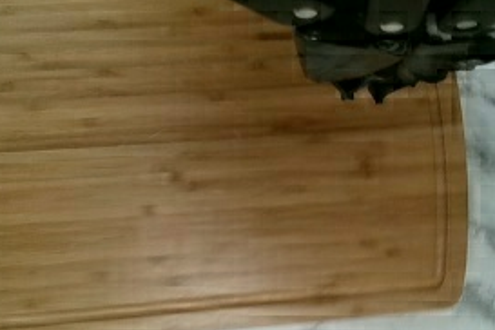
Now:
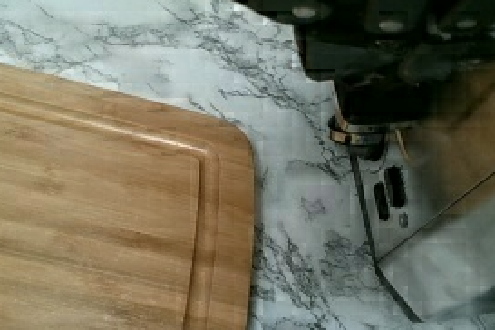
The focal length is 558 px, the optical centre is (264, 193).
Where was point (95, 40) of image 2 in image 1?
out of view
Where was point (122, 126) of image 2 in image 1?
out of view
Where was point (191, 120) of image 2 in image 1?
out of view
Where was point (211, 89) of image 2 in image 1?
out of view
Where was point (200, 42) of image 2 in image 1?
out of view
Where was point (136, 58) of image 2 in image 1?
out of view
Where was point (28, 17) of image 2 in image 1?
out of view
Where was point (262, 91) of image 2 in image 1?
out of view
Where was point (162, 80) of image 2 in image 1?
out of view
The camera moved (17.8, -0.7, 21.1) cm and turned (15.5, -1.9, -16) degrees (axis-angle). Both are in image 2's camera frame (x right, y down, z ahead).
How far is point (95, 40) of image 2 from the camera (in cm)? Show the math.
In image 1: out of view, so can't triangulate
Depth ≈ 29.8 cm
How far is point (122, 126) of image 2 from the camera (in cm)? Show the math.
In image 1: out of view, so can't triangulate
Depth ≈ 26.1 cm
